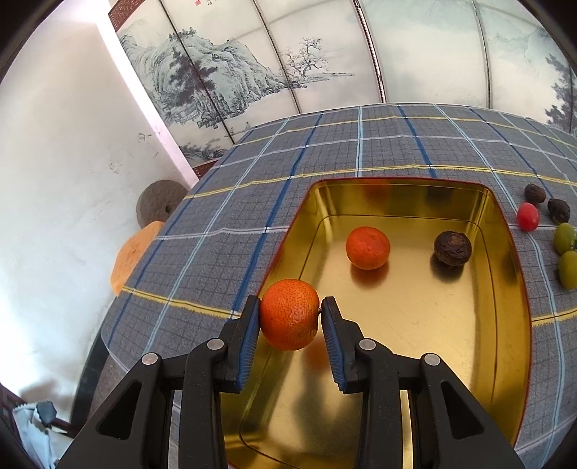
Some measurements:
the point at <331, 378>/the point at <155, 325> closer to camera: the point at <331, 378>
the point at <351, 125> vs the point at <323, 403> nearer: the point at <323, 403>
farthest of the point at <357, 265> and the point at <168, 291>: the point at <168, 291>
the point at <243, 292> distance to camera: 21.2 centimetres
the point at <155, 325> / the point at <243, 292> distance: 12.8 centimetres
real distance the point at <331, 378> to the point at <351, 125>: 44.7 centimetres
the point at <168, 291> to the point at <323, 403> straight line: 22.5 centimetres
